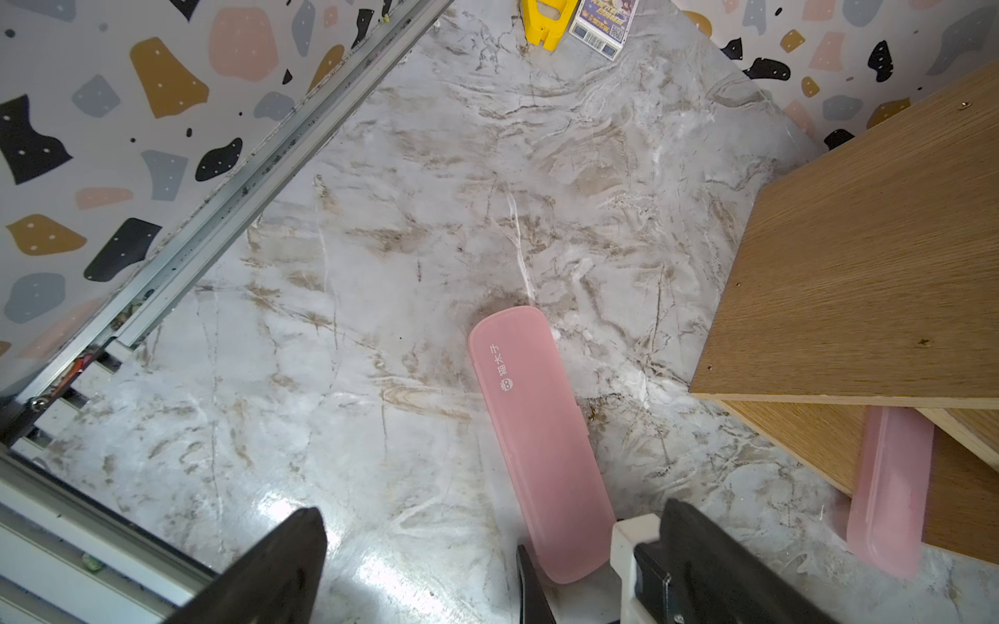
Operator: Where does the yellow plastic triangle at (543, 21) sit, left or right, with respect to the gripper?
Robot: right
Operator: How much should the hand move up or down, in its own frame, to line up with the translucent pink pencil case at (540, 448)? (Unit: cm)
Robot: down 13.0 cm
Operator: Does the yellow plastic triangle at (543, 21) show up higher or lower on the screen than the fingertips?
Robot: higher
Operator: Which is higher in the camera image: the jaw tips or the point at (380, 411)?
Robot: the point at (380, 411)
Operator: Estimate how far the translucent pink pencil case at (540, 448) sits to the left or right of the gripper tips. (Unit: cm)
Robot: right 3.9 cm
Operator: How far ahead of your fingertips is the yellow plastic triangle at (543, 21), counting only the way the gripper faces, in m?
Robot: about 0.394 m
